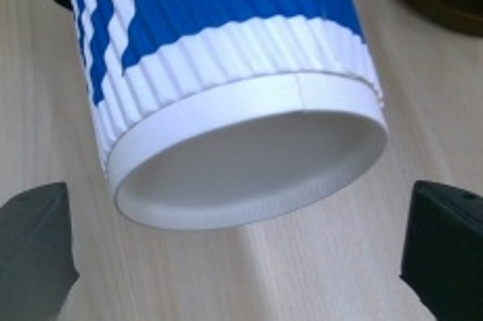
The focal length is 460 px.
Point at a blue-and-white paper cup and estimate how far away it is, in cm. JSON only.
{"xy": [236, 99], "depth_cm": 7.4}
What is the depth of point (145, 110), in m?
0.080
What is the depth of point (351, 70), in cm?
7.8
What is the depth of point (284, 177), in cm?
10.4
